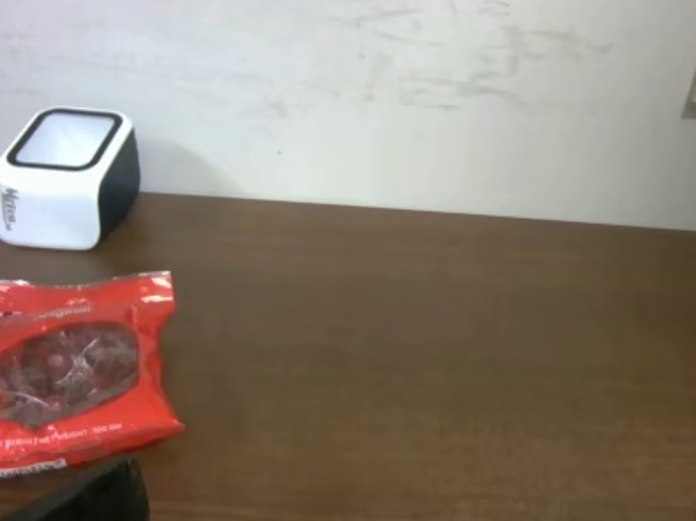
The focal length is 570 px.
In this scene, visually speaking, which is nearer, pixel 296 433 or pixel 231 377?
pixel 296 433

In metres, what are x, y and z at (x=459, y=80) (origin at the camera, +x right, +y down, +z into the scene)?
(0.114, -0.183, 0.577)

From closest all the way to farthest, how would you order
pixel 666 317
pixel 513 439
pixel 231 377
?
pixel 513 439
pixel 231 377
pixel 666 317

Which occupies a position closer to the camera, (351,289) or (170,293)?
(170,293)

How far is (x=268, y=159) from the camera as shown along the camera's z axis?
62.8 cm

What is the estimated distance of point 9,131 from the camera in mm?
631

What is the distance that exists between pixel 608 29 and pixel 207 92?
15.98 inches

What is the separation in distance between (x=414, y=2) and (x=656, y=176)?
32.6 cm

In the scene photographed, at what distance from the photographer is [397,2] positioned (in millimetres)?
549

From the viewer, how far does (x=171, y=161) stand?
0.635 meters

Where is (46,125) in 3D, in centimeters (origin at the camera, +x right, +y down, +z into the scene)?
(-26.8, -12.1, 55.4)

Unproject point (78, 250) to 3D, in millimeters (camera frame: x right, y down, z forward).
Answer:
(-228, -8, 520)

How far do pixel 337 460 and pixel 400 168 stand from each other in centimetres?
38.0

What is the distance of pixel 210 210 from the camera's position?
0.609 meters

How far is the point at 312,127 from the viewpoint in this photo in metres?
0.609

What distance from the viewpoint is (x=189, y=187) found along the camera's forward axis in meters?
0.648

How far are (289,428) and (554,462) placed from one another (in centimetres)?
15.4

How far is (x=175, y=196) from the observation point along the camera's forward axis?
2.092ft

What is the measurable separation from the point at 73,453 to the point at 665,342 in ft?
1.335

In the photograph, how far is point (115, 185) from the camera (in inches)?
21.21

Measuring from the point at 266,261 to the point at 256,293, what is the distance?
0.175ft

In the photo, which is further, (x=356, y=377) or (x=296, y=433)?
(x=356, y=377)

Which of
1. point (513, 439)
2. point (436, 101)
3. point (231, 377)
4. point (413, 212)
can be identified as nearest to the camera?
point (513, 439)
